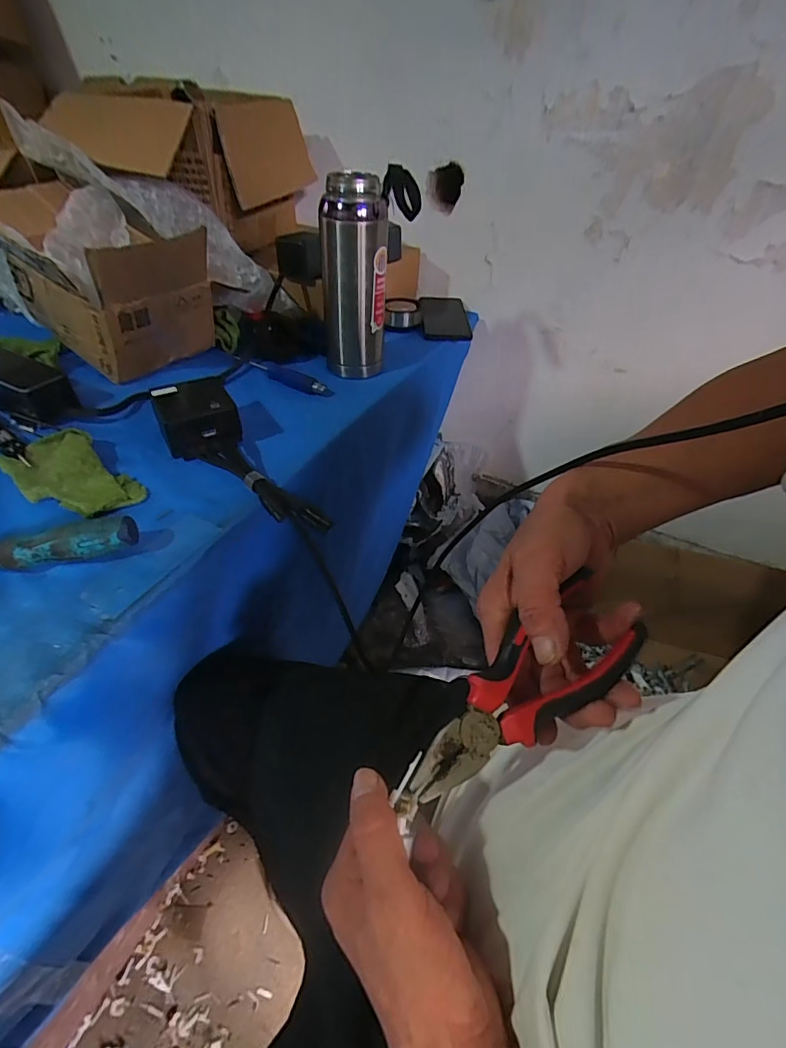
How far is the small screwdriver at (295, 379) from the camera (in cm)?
62.6
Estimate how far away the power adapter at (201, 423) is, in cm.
51.1
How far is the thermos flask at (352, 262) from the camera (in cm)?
59.8
